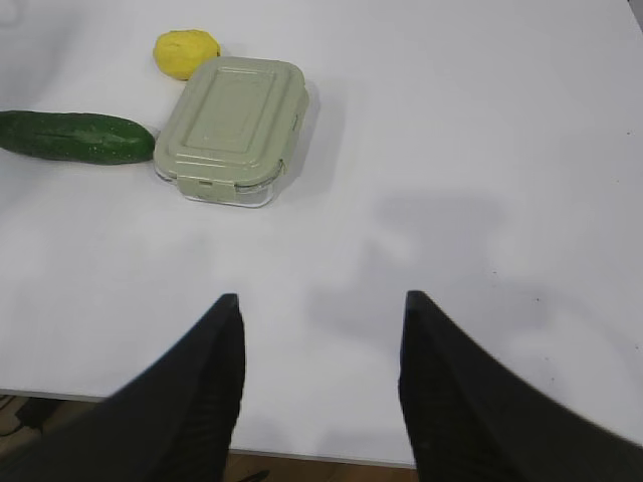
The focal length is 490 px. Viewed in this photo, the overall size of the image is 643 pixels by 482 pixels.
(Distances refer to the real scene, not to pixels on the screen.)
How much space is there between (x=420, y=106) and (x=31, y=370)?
1.310ft

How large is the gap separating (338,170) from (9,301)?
11.31 inches

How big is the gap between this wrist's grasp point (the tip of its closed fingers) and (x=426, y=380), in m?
0.034

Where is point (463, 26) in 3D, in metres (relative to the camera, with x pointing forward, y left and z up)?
(0.556, -0.157, 0.220)

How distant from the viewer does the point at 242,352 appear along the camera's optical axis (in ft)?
0.385

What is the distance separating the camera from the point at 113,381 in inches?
13.78

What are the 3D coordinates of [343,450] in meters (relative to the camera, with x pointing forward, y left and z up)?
(0.319, -0.012, -0.146)

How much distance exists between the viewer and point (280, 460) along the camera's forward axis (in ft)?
1.053

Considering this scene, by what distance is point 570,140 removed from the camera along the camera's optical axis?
0.458m

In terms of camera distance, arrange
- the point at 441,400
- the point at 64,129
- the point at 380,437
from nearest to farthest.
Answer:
1. the point at 441,400
2. the point at 380,437
3. the point at 64,129

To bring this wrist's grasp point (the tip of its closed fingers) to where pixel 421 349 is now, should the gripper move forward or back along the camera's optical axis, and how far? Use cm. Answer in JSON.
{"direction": "back", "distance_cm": 2.4}

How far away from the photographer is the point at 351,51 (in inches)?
21.23

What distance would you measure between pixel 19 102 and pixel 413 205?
0.413 meters

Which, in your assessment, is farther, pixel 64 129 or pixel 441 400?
pixel 64 129

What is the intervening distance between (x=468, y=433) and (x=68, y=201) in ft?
1.463

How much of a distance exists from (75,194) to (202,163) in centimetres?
14.2

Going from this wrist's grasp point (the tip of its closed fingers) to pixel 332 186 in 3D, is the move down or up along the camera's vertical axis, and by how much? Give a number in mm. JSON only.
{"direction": "up", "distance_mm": 58}

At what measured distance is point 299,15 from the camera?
0.577 meters

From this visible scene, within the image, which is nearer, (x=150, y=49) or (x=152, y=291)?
(x=152, y=291)

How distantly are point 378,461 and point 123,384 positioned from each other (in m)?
0.183

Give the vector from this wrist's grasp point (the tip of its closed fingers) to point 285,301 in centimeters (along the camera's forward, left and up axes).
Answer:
(25.7, 2.8, -3.5)

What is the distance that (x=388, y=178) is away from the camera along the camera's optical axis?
1.445ft

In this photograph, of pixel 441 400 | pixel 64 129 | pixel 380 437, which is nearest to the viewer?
pixel 441 400

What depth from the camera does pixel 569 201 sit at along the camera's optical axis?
1.377 ft

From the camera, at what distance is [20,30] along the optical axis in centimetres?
57.6

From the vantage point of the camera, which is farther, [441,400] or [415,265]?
[415,265]

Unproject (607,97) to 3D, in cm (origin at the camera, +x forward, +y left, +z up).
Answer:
(48.7, -27.7, 12.2)
